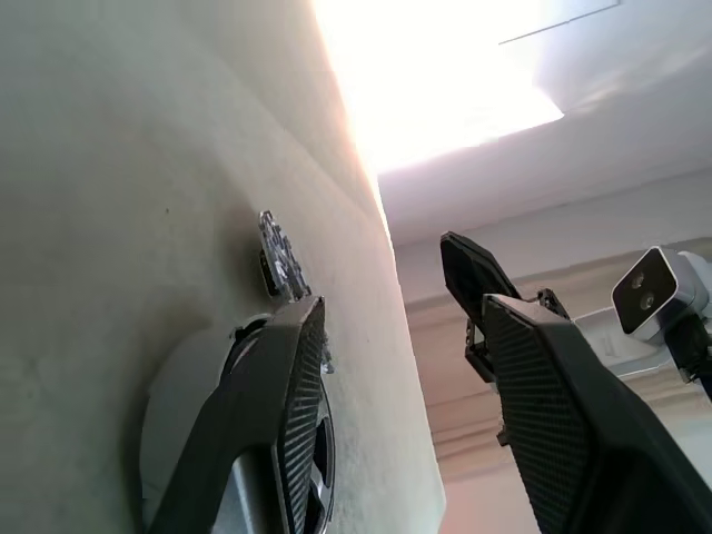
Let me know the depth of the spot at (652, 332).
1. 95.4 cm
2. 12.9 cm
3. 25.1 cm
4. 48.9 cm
3. 25.1 cm

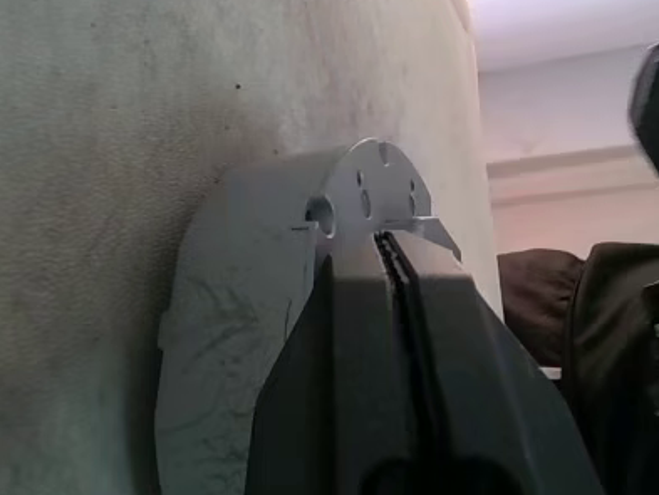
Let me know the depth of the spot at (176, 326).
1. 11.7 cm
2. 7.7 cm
1. 11.7 cm

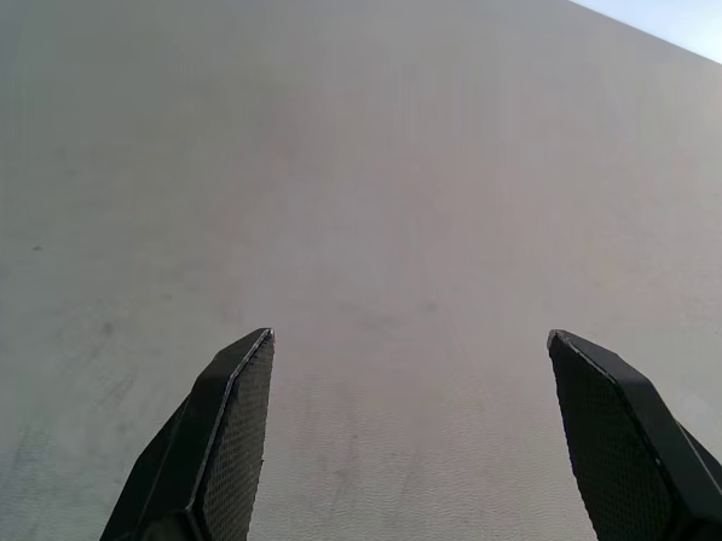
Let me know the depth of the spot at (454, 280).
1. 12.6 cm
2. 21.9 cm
2. 21.9 cm

